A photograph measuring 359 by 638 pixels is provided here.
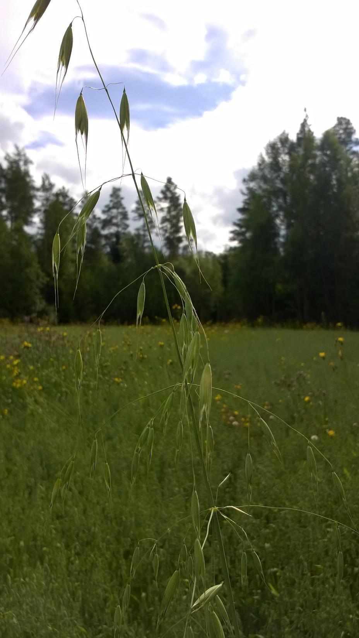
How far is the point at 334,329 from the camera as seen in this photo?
1130 cm

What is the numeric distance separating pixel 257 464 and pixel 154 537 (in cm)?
74

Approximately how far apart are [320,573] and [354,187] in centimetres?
1454

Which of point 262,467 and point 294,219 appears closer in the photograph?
point 262,467

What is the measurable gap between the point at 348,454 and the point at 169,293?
13488 millimetres

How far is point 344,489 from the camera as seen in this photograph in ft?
7.47

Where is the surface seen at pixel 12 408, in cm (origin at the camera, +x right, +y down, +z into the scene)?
(-140, 76, 398)

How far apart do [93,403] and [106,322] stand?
8467 millimetres

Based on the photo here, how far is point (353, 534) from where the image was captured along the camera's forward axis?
2084 millimetres

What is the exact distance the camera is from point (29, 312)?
57.9 ft

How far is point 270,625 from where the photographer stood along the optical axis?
1.65 meters

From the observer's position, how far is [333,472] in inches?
37.3

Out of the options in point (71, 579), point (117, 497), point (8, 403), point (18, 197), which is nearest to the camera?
point (71, 579)

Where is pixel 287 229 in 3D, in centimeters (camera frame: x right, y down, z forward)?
(362, -299, 1579)

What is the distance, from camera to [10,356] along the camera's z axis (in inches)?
195

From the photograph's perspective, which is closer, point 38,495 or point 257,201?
point 38,495

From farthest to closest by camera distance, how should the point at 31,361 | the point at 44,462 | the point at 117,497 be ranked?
1. the point at 31,361
2. the point at 44,462
3. the point at 117,497

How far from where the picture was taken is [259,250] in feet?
53.4

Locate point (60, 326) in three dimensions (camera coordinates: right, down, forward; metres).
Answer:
(-2.45, 0.15, 9.76)

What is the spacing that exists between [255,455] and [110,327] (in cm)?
735

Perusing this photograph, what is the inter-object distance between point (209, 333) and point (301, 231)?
26.2ft

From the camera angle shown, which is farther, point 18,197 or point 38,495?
point 18,197

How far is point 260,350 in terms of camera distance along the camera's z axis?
607 centimetres
